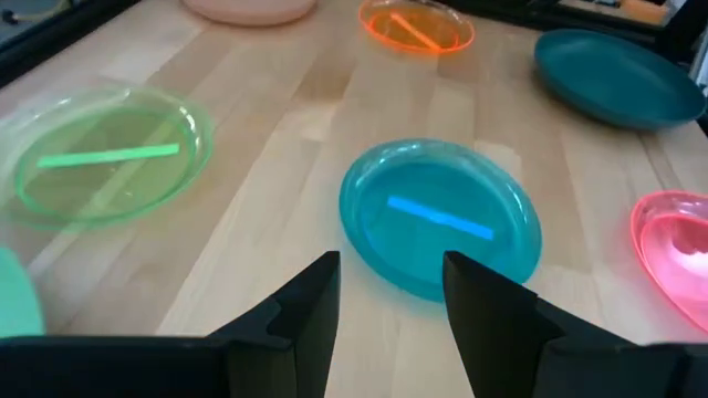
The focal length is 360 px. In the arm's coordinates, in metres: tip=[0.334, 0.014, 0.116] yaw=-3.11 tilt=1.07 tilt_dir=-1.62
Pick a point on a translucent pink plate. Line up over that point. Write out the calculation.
Translucent pink plate: at (669, 213)
Where the gripper would land: (340, 388)
Offset right in the image ≈ 0.297 m
Offset up in the image ≈ 0.148 m
Image right, in the arm's axes = (cos(yaw), sin(yaw)) = (cos(-3.11), sin(-3.11)) = (-1.000, -0.032)
Image up, in the arm's axes = (-sin(yaw), cos(yaw)) = (0.032, -1.000)
Move = offset right × image right + offset up × image up = 0.297 × (-1.000, -0.032) + 0.148 × (0.032, -1.000) = (-0.292, -0.158) m
Goal = tip + move = (0.334, 0.014) + (-0.292, -0.158) = (0.042, -0.144) m
Length of the move = √((-0.292)² + (-0.158)²) = 0.332 m
Already lined up (within 0.02 m)? 0.332 ≥ 0.02, so no
